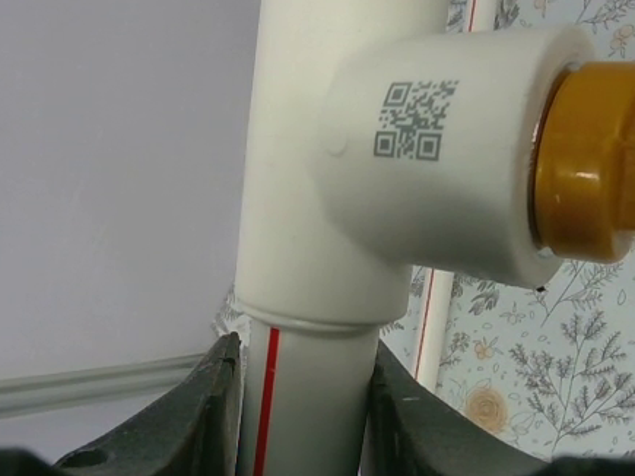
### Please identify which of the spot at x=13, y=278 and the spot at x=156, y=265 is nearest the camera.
the spot at x=13, y=278

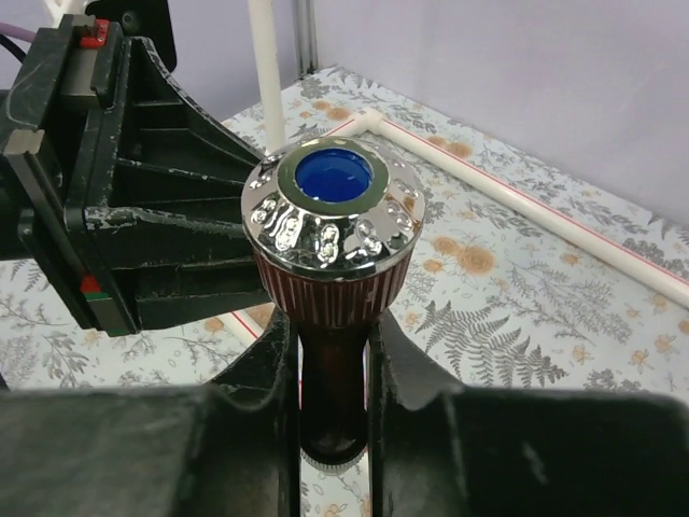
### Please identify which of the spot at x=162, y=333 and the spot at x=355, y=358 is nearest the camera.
the spot at x=355, y=358

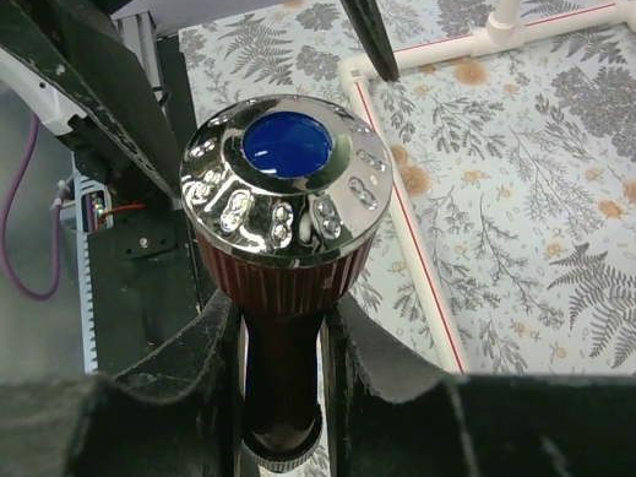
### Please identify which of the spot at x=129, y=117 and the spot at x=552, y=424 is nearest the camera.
the spot at x=552, y=424

